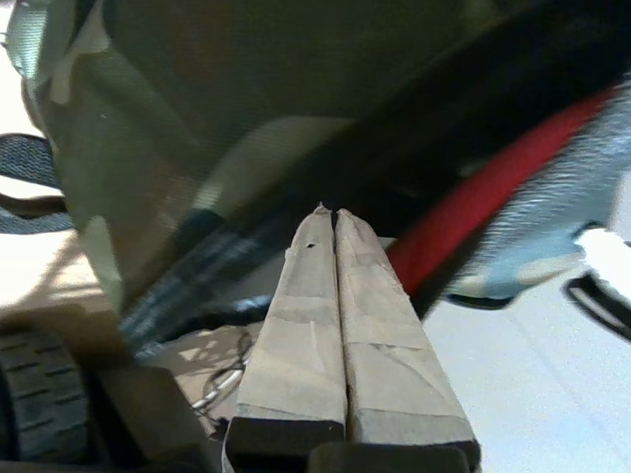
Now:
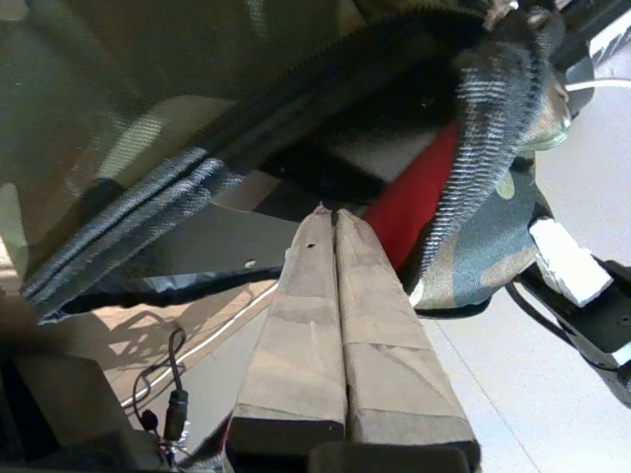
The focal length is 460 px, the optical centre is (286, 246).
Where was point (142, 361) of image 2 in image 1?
[211, 366]
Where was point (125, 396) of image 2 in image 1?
[196, 401]
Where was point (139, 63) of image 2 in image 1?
[233, 87]
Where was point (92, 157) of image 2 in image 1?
[185, 188]
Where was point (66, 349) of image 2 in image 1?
[141, 359]
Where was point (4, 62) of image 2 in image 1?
[88, 95]
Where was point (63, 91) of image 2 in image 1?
[151, 121]
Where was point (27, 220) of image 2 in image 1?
[119, 254]
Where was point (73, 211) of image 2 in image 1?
[168, 243]
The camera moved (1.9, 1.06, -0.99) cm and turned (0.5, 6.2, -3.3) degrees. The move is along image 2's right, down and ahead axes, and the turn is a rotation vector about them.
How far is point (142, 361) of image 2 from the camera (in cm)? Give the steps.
Match in image 1: (211, 366)
Lens distortion: small
Corrected for the turn = (211, 366) rotated by (-0.5, -6.2, 3.3) degrees = (151, 367)
Shift in x = 151 − 142 = 9 px, too small to triangulate
Depth ≈ 83.3 cm
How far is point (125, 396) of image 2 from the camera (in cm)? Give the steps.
Match in image 1: (196, 401)
Lens distortion: small
Corrected for the turn = (196, 401) rotated by (-0.5, -6.2, 3.3) degrees = (133, 403)
Shift in x = 133 − 125 = 8 px, too small to triangulate
Depth ≈ 90.5 cm
